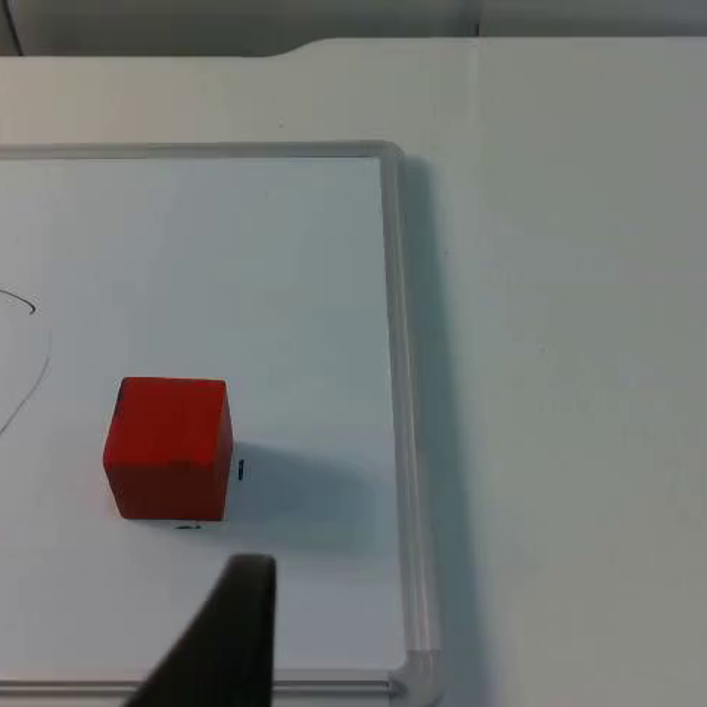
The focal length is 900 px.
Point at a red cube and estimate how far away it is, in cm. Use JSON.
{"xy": [170, 442], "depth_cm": 39.3}
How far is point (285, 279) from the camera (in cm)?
53.7
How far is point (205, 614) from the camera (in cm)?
9.7
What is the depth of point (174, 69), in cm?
70.9
